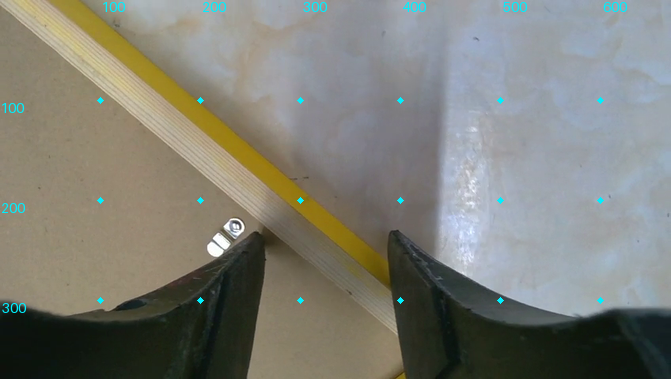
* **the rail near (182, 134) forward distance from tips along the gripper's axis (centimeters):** 3
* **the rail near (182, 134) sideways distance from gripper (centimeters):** left 6
